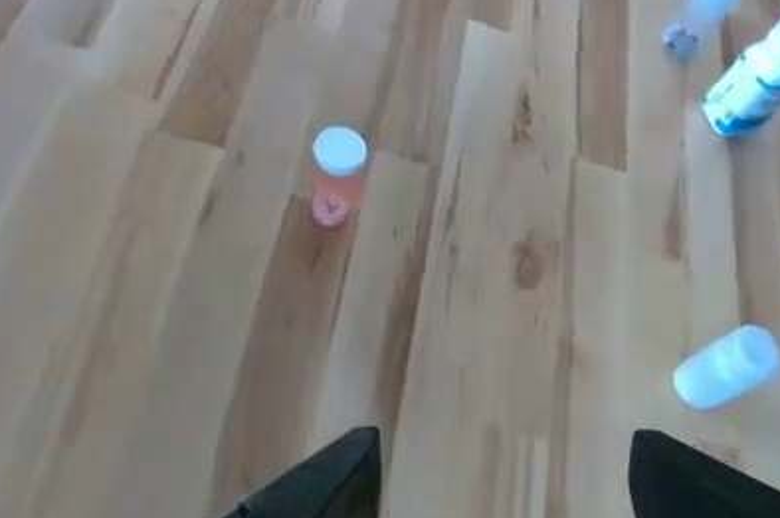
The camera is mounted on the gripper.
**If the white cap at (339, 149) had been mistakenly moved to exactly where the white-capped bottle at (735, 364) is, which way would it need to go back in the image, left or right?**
left

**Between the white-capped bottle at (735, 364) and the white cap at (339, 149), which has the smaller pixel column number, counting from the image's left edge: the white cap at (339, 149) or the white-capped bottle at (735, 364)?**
the white cap

